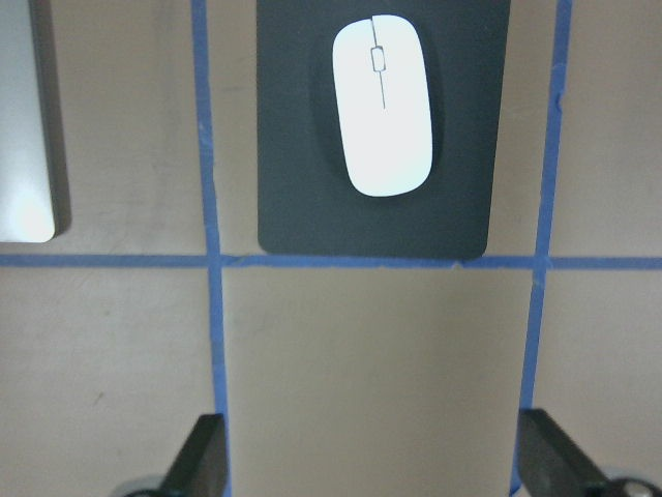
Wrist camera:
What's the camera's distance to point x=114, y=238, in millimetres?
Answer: 346 millimetres
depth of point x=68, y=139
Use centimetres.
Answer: 33.0 centimetres
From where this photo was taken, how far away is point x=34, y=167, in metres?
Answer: 0.328 metres
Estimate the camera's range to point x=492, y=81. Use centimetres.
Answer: 32.4 centimetres
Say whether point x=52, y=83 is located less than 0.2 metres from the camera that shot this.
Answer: No
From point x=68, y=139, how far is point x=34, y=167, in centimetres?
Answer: 3.0 centimetres
